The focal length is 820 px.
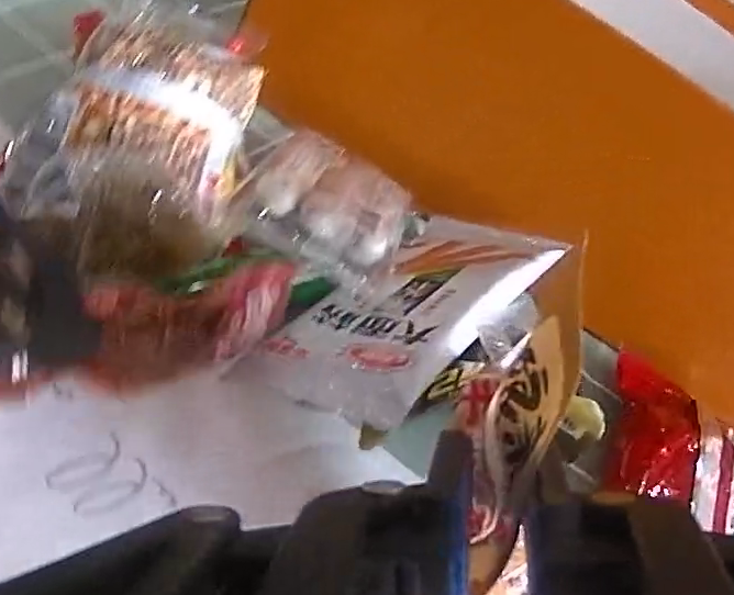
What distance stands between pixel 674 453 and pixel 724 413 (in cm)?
7.9

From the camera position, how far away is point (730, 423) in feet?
1.102

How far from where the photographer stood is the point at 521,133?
1.031 ft

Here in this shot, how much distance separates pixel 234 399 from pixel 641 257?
6.71 inches

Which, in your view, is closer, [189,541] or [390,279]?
[189,541]

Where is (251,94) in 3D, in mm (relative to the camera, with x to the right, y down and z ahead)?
(-44, -74, 298)

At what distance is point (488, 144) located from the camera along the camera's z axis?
323 millimetres

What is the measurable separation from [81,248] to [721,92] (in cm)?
39.8

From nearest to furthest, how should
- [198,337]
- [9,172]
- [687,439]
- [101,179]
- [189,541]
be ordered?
[189,541] < [198,337] < [101,179] < [9,172] < [687,439]

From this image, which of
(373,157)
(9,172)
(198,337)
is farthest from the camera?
(373,157)

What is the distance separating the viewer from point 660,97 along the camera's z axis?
0.921ft

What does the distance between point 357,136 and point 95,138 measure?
126mm

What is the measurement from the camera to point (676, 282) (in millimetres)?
315

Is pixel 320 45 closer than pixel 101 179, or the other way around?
pixel 101 179

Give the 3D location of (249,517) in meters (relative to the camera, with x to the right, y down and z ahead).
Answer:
(-0.034, 0.062, 0.225)

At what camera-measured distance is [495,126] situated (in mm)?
318

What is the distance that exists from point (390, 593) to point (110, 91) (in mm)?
217

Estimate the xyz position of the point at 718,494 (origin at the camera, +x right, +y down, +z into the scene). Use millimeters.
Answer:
(121, 71, 264)

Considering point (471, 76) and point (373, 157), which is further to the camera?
point (373, 157)

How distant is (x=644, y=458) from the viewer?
0.889ft

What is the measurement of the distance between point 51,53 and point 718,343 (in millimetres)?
312

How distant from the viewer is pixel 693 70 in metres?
0.462

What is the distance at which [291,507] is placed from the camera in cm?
23.2
